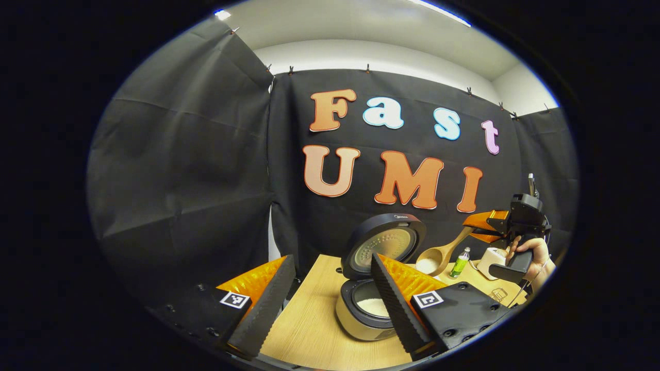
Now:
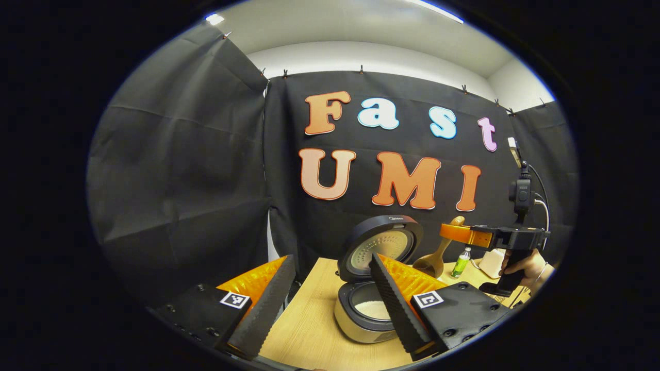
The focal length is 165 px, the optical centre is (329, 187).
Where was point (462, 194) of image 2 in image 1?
[463, 195]
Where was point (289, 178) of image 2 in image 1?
[292, 174]
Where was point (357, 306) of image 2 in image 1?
[359, 303]
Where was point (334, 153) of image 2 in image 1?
[338, 151]
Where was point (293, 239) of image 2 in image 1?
[294, 236]
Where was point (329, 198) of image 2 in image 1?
[332, 195]
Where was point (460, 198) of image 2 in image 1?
[461, 199]
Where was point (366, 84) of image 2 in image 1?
[372, 83]
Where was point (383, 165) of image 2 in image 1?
[387, 163]
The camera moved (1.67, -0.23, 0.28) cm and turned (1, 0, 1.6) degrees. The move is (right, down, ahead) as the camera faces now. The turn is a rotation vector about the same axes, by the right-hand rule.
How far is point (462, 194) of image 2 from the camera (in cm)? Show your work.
In image 1: (463, 195)
Lens distortion: too large to triangulate
Estimated depth ≈ 74.3 cm
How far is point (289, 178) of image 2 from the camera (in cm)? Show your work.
In image 1: (292, 174)
Lens distortion: small
With the camera's turn undone = (292, 174) rotated by (-1, 0, -1.6) degrees = (292, 178)
Disparity in x = 292 - 289 = 3 px, too small to triangulate
Estimated depth ≈ 101.8 cm
